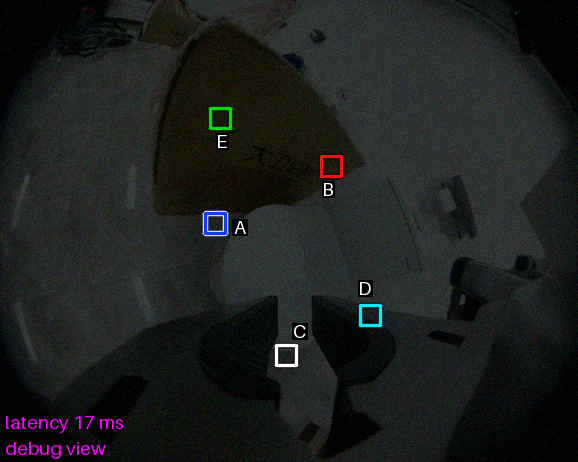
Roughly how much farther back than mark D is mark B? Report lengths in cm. 53.9
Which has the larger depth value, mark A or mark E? mark A
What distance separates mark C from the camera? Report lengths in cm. 61.6
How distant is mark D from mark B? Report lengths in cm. 65.9
